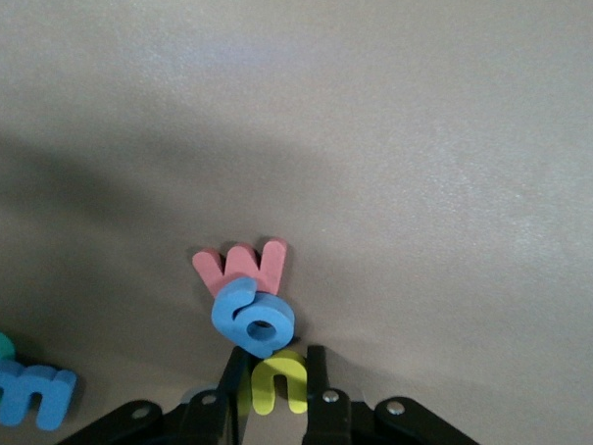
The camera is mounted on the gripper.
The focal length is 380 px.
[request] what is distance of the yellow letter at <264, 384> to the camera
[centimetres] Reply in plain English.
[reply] Seen from the camera, the yellow letter at <264, 384> lies at a depth of 14.7 cm.
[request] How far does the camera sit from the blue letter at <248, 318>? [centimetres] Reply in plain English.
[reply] From where the picture was taken, the blue letter at <248, 318> is about 13.8 cm away.
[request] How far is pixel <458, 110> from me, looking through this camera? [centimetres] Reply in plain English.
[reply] Along the camera's viewing axis, pixel <458, 110> is 14.2 cm out.
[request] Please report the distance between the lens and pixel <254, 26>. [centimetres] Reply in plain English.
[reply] From the lens, pixel <254, 26> is about 14.3 cm away.
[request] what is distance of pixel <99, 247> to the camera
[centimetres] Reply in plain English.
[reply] The range from the camera to pixel <99, 247> is 15.6 cm.
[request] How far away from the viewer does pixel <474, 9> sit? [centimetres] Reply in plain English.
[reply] Pixel <474, 9> appears at a camera distance of 13.8 cm.
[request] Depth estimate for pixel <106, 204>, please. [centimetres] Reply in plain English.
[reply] Seen from the camera, pixel <106, 204> lies at a depth of 15.4 cm.
